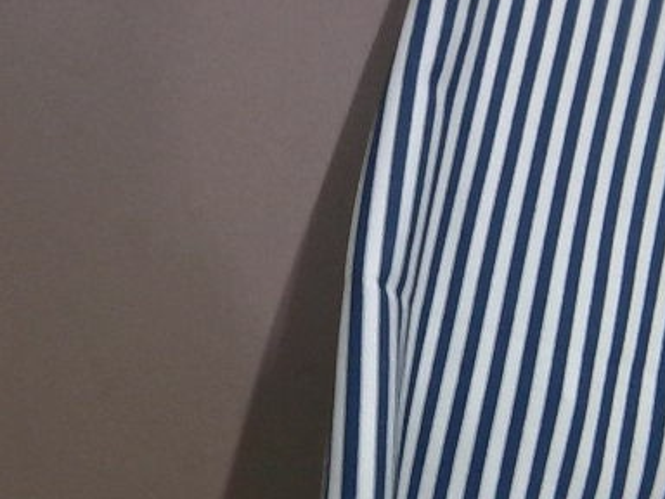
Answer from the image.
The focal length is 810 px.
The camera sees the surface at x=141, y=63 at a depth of 19.0 centimetres.
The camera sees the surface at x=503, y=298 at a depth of 18.7 centimetres.
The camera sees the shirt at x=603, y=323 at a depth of 19.2 centimetres.
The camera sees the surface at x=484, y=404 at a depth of 18.4 centimetres.
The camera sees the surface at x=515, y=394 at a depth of 18.5 centimetres.
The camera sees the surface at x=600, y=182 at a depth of 19.5 centimetres.
